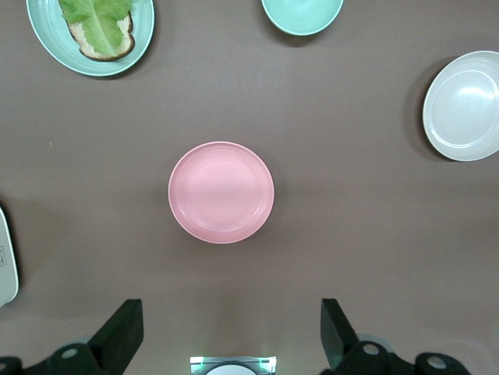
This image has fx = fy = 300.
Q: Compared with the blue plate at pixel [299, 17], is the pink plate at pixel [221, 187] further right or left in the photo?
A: left
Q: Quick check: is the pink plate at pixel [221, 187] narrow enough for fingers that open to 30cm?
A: yes
